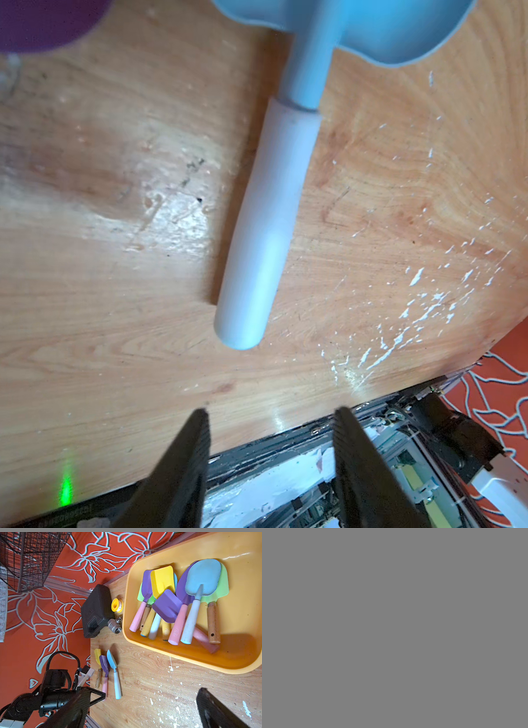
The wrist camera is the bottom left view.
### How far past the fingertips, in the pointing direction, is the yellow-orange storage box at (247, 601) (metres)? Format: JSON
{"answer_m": 0.175}

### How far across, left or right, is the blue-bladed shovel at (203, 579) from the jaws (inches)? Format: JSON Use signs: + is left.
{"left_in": -5.6}

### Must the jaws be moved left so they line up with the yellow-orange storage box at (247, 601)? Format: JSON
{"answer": false}

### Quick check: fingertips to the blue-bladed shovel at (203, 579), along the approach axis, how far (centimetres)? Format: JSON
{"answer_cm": 23.7}

